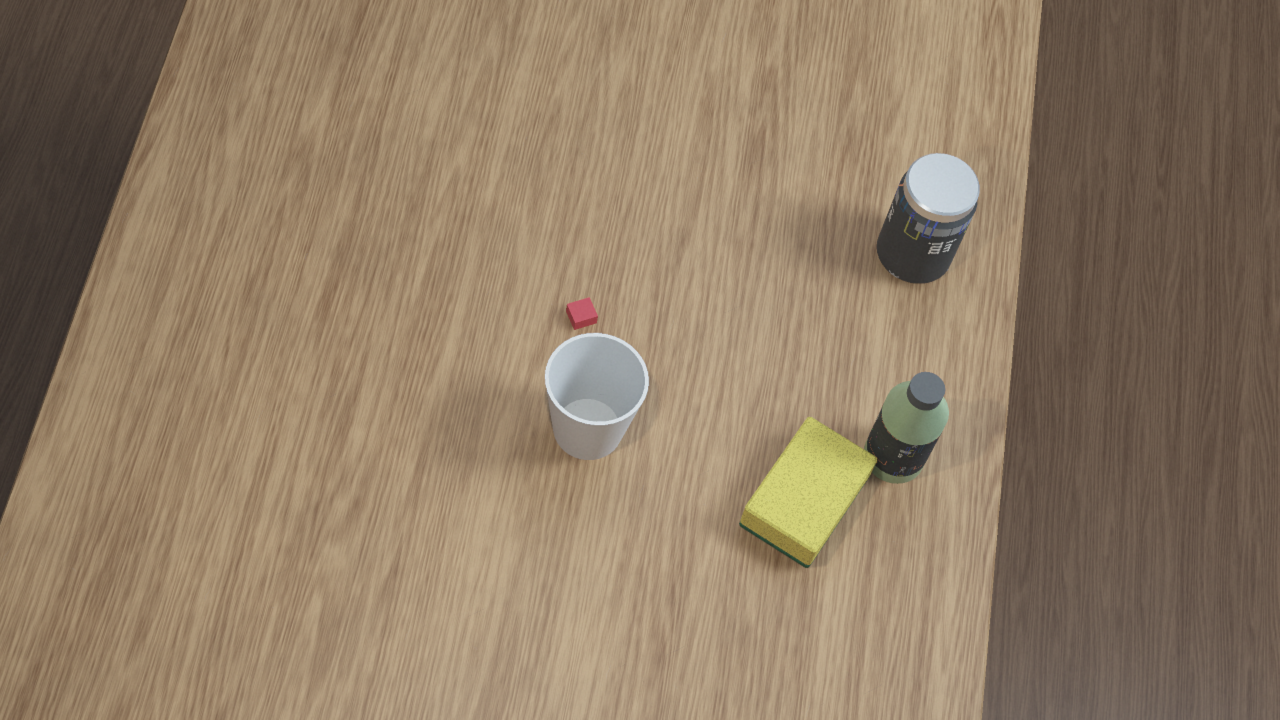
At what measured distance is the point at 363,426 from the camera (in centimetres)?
173.6

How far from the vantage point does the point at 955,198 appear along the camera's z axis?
5.803ft

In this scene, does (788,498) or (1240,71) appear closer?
(788,498)

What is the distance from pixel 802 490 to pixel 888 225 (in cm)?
27.8

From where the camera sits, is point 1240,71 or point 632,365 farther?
point 1240,71

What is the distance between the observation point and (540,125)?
190.7 centimetres

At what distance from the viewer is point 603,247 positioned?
1849mm

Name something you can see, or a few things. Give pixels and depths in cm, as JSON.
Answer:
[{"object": "cup", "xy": [594, 393], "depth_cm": 176.0}, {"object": "block", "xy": [581, 313], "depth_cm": 179.7}]

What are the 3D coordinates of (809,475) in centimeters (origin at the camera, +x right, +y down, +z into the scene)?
(14.6, 9.9, 171.6)

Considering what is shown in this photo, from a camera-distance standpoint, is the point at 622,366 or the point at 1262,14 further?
the point at 1262,14

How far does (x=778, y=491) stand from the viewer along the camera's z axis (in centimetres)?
170.6

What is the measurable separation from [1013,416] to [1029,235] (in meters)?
0.32

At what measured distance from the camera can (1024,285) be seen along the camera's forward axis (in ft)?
9.80

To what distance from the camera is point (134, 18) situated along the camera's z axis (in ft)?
10.00

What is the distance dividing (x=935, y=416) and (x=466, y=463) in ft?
1.33

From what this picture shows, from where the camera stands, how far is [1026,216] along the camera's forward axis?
119.96 inches

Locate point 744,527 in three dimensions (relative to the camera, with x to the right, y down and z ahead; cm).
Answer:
(9.0, 14.5, 172.3)

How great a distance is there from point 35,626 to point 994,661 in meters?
1.46
